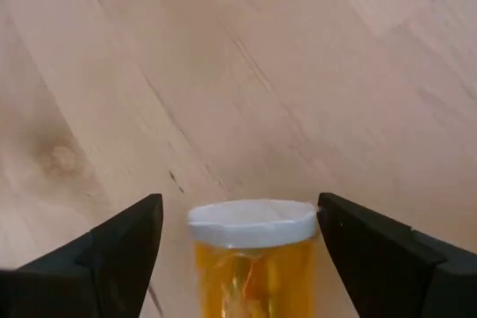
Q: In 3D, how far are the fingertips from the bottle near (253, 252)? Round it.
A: Roughly 2 centimetres.
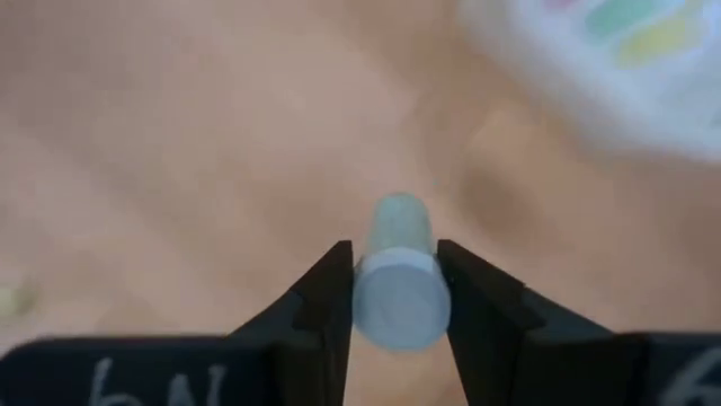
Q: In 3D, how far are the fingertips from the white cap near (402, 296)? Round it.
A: Roughly 2 centimetres.
